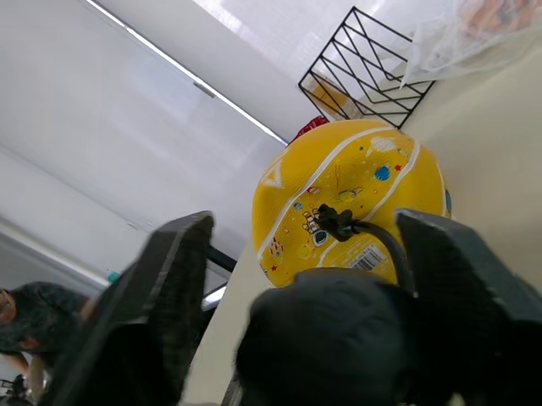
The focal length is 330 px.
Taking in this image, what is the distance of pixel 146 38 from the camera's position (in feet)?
3.231

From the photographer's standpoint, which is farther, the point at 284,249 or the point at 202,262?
the point at 284,249

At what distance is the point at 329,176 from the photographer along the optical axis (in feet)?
0.840

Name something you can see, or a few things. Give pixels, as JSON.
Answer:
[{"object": "needle", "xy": [324, 222]}]

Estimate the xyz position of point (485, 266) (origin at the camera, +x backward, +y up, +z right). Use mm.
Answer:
(-65, -13, 42)

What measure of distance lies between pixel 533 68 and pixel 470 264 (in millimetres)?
371

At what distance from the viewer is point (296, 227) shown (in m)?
0.279

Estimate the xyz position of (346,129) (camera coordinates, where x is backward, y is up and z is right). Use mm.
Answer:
(-262, 56, 60)

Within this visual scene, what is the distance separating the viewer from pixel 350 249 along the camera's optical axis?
25.5 centimetres

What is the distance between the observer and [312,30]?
0.740 meters

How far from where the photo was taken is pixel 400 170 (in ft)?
0.772

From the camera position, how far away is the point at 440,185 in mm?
239

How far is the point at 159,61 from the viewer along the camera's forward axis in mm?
1025

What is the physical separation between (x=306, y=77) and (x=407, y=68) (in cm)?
26.6

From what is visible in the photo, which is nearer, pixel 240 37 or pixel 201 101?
pixel 240 37

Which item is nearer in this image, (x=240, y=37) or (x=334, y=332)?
(x=334, y=332)

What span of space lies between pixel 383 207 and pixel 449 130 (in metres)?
0.214

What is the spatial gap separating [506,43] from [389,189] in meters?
0.272
